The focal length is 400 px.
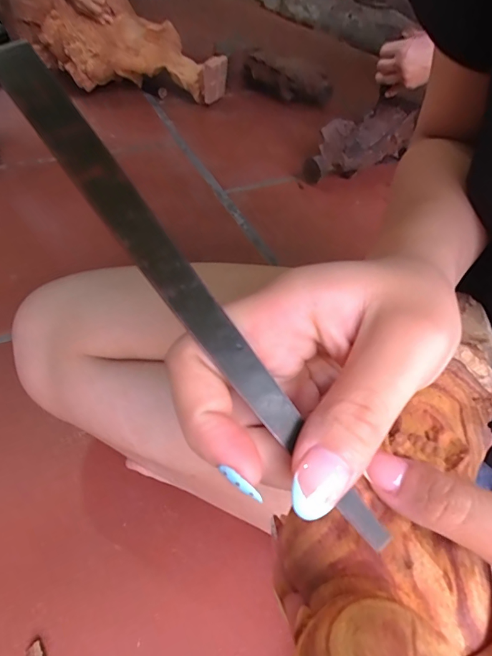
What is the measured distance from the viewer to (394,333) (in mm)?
121

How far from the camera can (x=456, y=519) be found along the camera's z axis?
0.121 meters

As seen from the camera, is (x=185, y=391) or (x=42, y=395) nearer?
(x=185, y=391)

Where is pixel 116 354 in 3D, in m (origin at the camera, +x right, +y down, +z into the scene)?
(-0.098, 0.020, 0.296)

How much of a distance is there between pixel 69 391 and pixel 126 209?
221mm

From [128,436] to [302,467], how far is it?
20.5 cm

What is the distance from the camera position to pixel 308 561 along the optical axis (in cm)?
12.4

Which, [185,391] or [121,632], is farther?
[121,632]

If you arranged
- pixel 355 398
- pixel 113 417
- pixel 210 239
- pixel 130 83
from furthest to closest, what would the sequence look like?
pixel 130 83 > pixel 210 239 > pixel 113 417 > pixel 355 398

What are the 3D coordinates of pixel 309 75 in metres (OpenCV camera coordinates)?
(0.171, -0.681, 1.107)

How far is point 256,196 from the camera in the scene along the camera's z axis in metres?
0.799

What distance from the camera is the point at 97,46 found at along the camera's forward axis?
1034 millimetres

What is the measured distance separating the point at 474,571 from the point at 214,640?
0.882 feet

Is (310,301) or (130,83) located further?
(130,83)

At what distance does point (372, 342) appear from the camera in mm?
122

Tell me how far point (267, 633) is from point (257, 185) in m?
0.748

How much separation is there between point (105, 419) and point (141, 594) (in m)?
0.163

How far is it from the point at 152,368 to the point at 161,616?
207 millimetres

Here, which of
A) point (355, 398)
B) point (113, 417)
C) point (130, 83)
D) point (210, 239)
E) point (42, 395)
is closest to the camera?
point (355, 398)

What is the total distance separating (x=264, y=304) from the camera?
124 mm

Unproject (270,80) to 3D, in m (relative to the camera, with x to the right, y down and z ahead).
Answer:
(0.070, -0.723, 1.195)

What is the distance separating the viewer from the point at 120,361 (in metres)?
0.295

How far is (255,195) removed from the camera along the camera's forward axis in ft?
2.637
